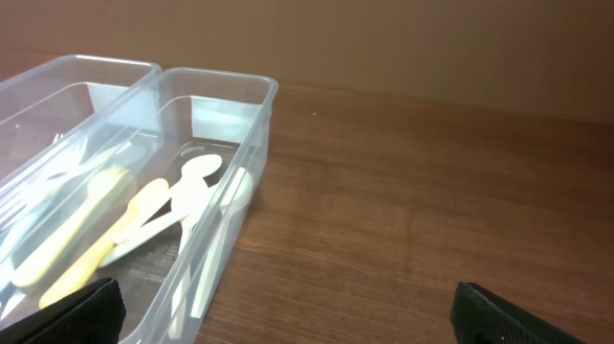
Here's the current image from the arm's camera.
### What about the yellow spoon at [37, 262], within 0.1 m of the jaw tips? Answer yes or no.
no

### Which direction, left or right, aligns the end effector with the cream handle at [72, 279]?
left

### Tell me the along-axis distance from the gripper's tips to the cream handle at [72, 279]. Answer in meters.
0.125 m

